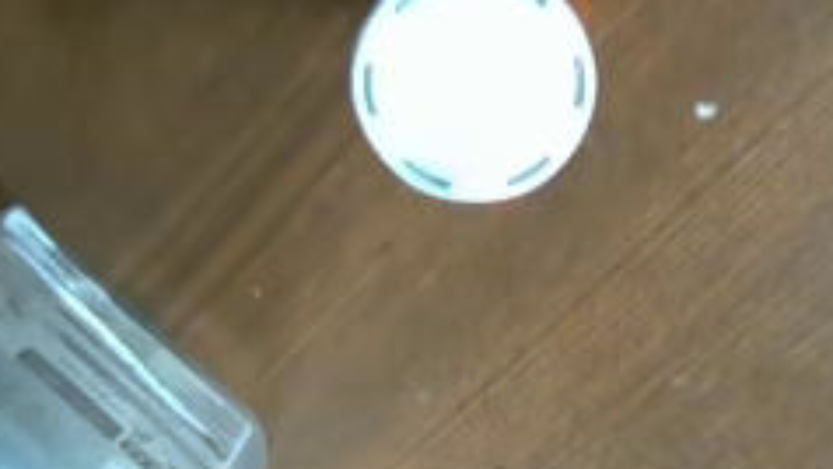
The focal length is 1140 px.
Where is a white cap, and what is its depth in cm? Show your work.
Location: (477, 64)
Opposite edges: (355, 80), (596, 80)
Apparent span = 596 - 355 = 241 px
Physical span: about 6.1 cm
Depth = focal length * physical span / apparent span = 1140 * 6.1 / 241 = 28.9 cm
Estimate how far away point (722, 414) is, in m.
0.304
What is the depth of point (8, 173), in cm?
32.7
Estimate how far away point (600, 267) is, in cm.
30.1
